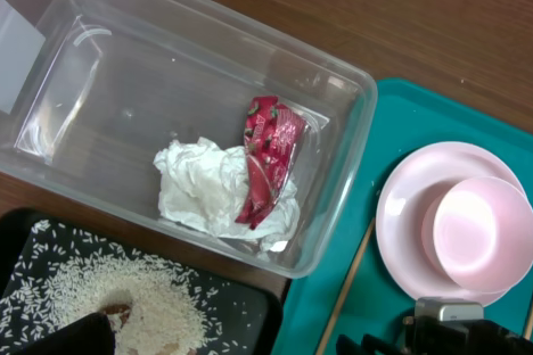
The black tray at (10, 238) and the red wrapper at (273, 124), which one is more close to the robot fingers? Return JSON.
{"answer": "red wrapper"}
